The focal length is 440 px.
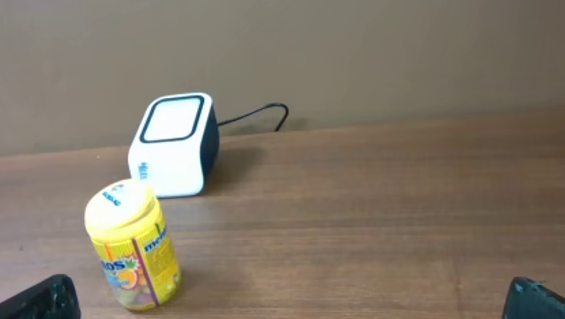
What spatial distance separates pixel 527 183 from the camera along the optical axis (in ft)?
1.433

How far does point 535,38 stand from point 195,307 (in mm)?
511

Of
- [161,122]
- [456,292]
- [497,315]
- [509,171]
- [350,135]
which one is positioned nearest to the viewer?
[497,315]

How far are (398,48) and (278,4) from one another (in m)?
0.169

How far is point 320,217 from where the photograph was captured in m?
0.446

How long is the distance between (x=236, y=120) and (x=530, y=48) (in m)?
0.413

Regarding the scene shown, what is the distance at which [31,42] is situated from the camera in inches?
25.72

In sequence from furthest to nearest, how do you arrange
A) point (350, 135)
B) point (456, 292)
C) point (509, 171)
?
point (350, 135)
point (509, 171)
point (456, 292)

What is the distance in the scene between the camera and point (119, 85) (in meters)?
0.667

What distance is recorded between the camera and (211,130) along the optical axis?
1.803 ft

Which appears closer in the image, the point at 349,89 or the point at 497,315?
the point at 497,315

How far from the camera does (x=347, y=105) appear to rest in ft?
2.063

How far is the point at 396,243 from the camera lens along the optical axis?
392mm

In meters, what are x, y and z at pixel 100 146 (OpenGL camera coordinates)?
(-0.298, 0.022, -0.727)

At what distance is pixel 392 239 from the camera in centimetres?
39.8

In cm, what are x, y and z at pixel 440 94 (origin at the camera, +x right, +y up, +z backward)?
(21.8, 8.9, -60.0)

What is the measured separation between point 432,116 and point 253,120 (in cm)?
25.8

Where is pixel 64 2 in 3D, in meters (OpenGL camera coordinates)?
(-0.308, 0.222, -0.615)

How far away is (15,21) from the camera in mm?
640

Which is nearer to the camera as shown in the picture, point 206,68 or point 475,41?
point 475,41

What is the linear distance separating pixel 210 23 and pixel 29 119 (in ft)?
1.165

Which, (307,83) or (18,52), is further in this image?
(18,52)

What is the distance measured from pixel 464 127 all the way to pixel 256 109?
29.0 cm
